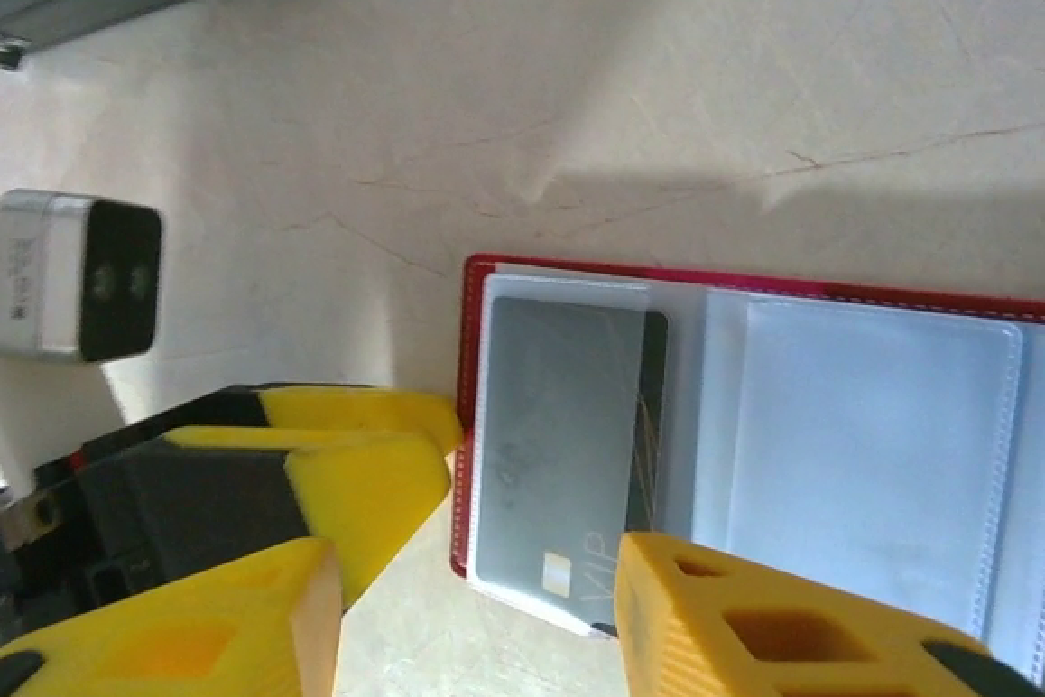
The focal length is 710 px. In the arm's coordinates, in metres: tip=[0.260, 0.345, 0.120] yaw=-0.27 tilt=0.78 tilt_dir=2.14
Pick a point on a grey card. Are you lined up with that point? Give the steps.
Grey card: at (573, 414)
Spot straight below the gripper: (716, 460)
Gap right in the picture ≈ -0.037 m
Gap up in the picture ≈ 0.010 m
Picture right, in the arm's axes = (cos(yaw), sin(yaw)) = (cos(-0.27), sin(-0.27)) = (0.964, -0.267)
Picture up, in the arm's axes = (-sin(yaw), cos(yaw)) = (0.267, 0.964)
Move = gap right × picture right + gap up × picture up = -0.037 × (0.964, -0.267) + 0.010 × (0.267, 0.964) = (-0.033, 0.020) m
New position = tip + move = (0.260, 0.345) + (-0.033, 0.020) = (0.227, 0.365) m
Length of the move = √((-0.033)² + 0.020²) = 0.039 m
Lined up (within 0.02 m)? 0.039 ≥ 0.02, so no
